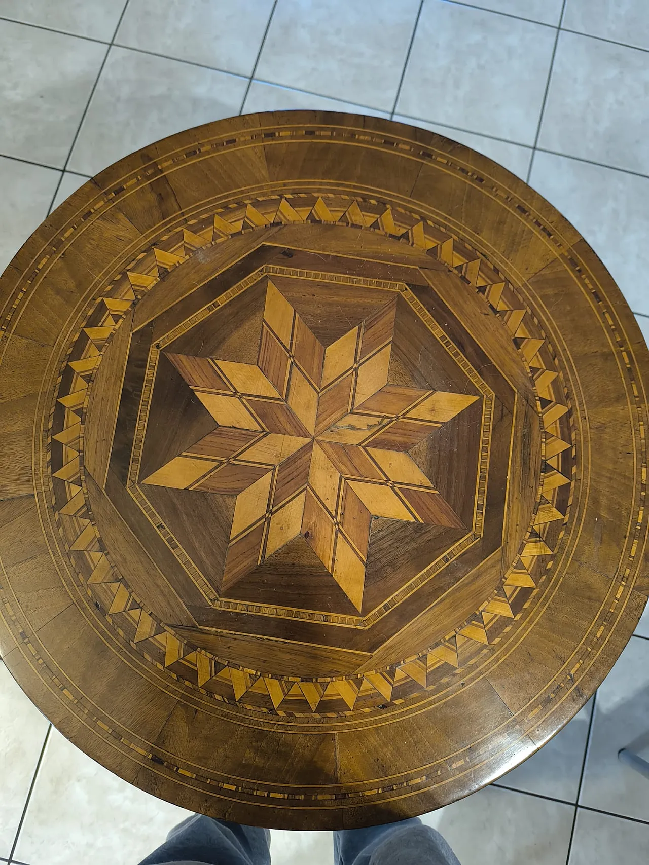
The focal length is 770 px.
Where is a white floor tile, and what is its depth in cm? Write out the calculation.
Location: (149, 105)
Edge pixels: (78, 138), (244, 79)
Span in pixels = √((244 - 78)² + (138 - 79)²) = 176 px
Real span ≈ 38.0 cm
Depth = focal length · real span / span in pixels = 770 · 38.0 / 176 = 166.2 cm
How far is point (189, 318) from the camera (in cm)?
112.7
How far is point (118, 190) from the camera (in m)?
1.141
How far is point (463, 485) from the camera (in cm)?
110.3
